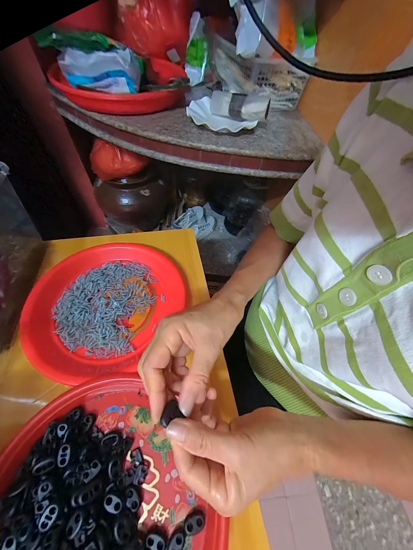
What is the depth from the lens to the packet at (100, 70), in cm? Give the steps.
Edge pixels: (60, 70), (143, 70)
True span across the line of sight ~ 18.3 cm
Span in the image = 143 - 60 = 83 px
Focal length ~ 200 px
Distance = focal length * true span / span in the image = 200 * 18.3 / 83 = 44.1 cm
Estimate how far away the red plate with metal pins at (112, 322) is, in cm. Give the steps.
Edge pixels: (22, 310), (183, 309)
True span across the line of sight ~ 26.3 cm
Span in the image = sqrt((183 - 22)**2 + (310 - 309)**2) = 161 px
Distance = focal length * true span / span in the image = 200 * 26.3 / 161 = 32.7 cm
